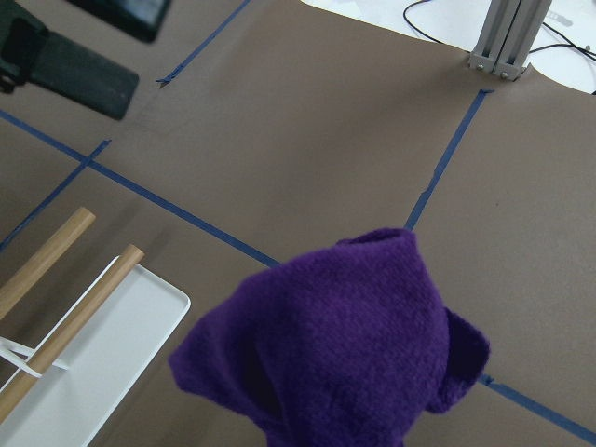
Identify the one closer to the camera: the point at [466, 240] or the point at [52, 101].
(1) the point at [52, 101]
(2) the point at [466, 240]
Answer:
(2) the point at [466, 240]
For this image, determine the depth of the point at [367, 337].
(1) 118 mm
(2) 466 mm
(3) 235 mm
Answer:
(1) 118 mm
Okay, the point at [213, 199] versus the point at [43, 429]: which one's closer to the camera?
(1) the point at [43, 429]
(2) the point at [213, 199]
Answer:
(1) the point at [43, 429]
